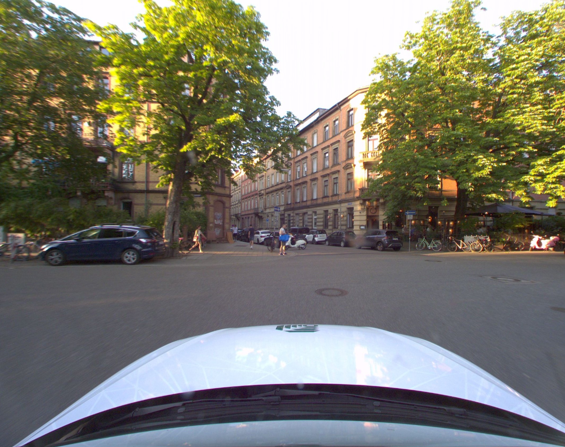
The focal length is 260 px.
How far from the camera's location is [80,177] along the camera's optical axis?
15860 mm

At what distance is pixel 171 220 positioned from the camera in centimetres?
1335

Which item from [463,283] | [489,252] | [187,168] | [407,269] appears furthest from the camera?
[489,252]

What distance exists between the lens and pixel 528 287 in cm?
658

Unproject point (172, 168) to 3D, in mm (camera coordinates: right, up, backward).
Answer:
(-5492, 2719, -13227)

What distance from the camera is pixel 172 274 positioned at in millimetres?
8697

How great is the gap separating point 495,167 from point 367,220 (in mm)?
12883

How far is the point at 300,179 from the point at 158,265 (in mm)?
28893

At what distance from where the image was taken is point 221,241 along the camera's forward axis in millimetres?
24136

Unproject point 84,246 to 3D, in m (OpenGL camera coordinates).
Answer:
(-8.11, -0.93, -10.95)

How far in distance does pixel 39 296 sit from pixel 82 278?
83.9 inches

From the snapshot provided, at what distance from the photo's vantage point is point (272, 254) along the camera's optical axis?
15344 millimetres

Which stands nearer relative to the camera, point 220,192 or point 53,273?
point 53,273

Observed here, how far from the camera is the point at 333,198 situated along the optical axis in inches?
1185

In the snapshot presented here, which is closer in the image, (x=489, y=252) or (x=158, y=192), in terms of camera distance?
(x=489, y=252)

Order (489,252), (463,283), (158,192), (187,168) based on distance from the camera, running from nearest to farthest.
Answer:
(463,283) < (187,168) < (489,252) < (158,192)

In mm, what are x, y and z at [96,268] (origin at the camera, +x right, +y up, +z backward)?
(-7323, -1742, -10487)

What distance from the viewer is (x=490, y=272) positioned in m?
8.85

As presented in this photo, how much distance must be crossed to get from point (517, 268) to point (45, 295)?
606 inches

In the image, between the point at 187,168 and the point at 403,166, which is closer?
the point at 187,168

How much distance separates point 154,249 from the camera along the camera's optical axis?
1148 cm

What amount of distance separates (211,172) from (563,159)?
67.3 feet

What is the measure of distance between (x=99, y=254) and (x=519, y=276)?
1566 centimetres
